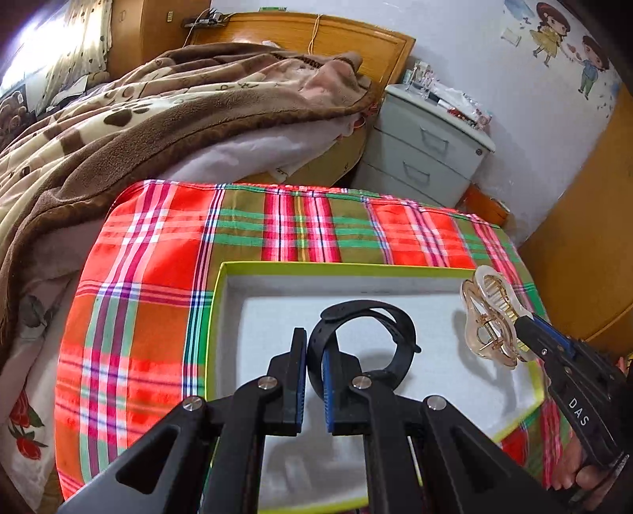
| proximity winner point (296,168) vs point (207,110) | Point (207,110) |
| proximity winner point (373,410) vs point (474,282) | Point (373,410) |
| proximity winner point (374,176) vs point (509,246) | Point (509,246) |
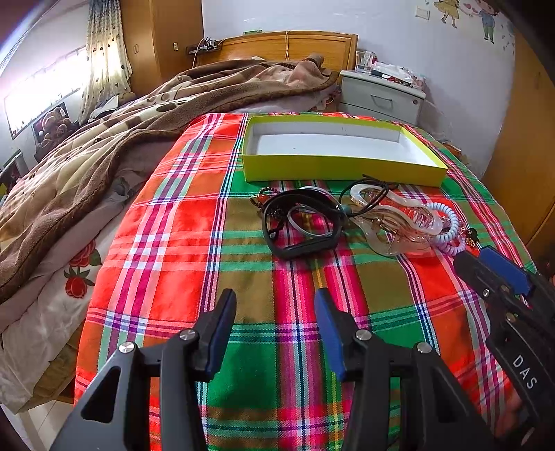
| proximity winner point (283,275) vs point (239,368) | Point (239,368) |
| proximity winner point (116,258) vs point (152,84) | Point (116,258) |
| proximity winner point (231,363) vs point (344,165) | Point (231,363) |
